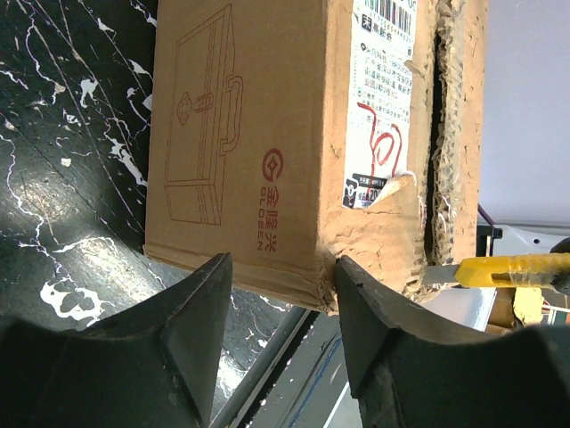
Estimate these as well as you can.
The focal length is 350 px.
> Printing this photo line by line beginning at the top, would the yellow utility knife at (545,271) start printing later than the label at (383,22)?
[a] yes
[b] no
[a] yes
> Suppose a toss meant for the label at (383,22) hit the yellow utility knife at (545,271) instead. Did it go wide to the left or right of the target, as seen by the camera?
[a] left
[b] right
[b] right
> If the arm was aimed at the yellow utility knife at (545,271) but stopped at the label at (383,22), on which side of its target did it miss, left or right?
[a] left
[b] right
[a] left
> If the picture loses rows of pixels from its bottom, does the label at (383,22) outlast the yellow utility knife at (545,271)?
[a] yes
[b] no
[a] yes
